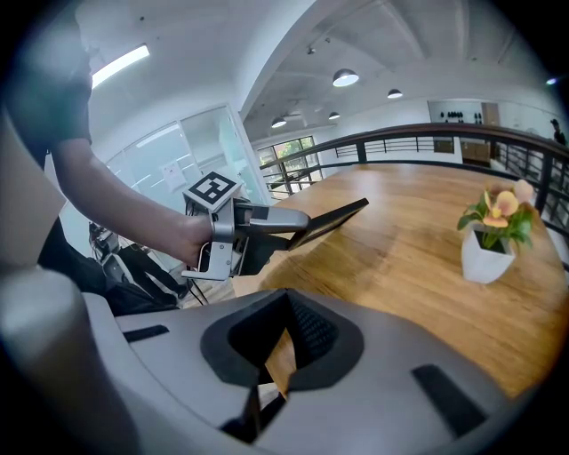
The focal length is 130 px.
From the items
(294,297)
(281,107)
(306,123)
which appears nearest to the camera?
(294,297)

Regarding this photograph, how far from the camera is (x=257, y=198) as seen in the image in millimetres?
2973

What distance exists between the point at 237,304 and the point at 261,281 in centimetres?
19.4

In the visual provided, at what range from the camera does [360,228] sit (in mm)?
292

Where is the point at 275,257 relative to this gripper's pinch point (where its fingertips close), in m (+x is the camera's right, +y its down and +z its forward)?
(-0.016, 0.029, 0.202)

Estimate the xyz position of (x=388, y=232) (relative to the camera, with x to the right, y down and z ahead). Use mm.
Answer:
(224, 22, 249)

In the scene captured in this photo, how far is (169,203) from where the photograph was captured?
72.97 inches

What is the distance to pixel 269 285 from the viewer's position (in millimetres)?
240

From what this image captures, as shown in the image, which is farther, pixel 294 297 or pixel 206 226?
pixel 206 226

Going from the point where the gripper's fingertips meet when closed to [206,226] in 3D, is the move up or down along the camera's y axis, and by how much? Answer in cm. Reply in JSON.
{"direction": "up", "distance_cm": 4.8}

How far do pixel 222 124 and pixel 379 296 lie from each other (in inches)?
131.95

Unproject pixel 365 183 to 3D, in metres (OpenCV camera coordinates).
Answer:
(0.349, -0.168, 0.515)

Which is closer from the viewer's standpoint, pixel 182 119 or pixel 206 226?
pixel 206 226

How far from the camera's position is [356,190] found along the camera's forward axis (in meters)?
0.48

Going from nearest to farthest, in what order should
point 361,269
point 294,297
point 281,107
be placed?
point 294,297 → point 361,269 → point 281,107

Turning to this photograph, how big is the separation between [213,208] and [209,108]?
2791 millimetres

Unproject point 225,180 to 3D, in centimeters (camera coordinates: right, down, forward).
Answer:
(-8.8, -6.1, 18.4)

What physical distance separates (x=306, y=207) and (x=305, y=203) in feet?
0.16

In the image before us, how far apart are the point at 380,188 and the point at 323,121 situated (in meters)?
5.92

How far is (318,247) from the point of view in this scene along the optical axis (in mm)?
288

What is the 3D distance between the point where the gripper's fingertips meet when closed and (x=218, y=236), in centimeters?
9.3

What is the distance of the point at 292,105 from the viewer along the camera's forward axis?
3.80 metres

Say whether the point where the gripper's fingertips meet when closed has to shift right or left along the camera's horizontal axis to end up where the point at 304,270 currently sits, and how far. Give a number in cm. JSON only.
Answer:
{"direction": "right", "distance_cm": 4.5}

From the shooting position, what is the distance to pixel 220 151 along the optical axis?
9.260 feet

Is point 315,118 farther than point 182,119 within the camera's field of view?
Yes

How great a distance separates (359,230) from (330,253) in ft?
0.32

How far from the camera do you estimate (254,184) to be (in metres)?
2.67
